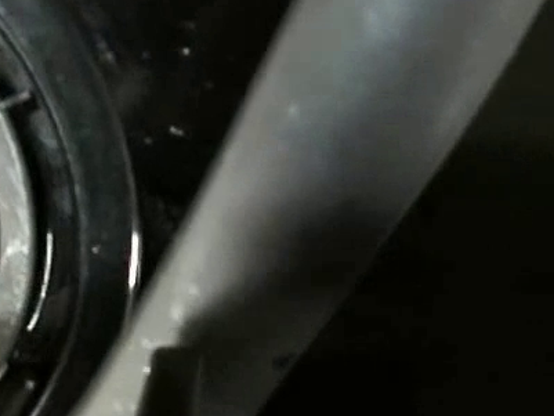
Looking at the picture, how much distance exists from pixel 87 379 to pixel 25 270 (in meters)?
0.032

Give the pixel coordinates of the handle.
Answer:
(359,91)

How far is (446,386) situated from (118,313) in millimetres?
88

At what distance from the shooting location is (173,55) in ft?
0.780

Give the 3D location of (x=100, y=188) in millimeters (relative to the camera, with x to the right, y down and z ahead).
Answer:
(-41, -4, 237)

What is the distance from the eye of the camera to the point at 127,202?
241 millimetres

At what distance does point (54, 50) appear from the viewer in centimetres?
23.1

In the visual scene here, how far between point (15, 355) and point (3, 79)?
64 millimetres

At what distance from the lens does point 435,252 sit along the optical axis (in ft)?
0.836

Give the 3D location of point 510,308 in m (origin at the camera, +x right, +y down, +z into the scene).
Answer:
(0.060, 0.026, 0.260)

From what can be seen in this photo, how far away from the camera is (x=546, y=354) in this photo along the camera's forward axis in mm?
264

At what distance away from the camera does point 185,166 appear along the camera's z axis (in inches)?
9.56

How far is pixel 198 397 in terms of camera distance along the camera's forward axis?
140mm

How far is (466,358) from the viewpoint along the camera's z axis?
10.28 inches
